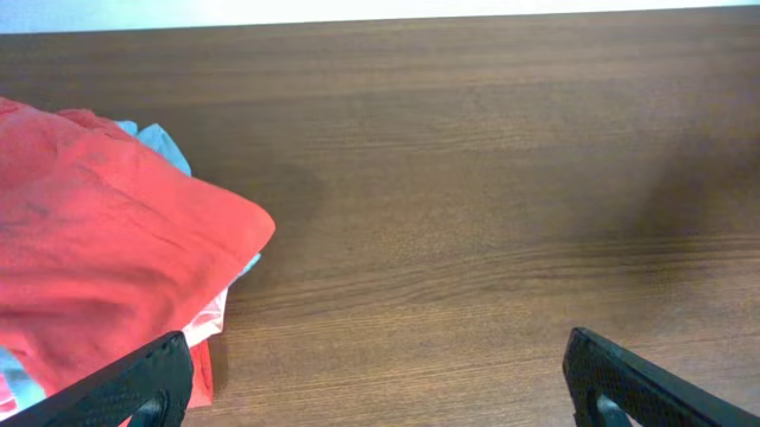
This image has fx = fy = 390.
Query: Give the depth of the garment near (99, 201) relative to the camera. (Unit: meters) Just the number.
Result: 0.26
Query: Camera view: the garment near (99, 201) left or right of the gripper?
Result: left
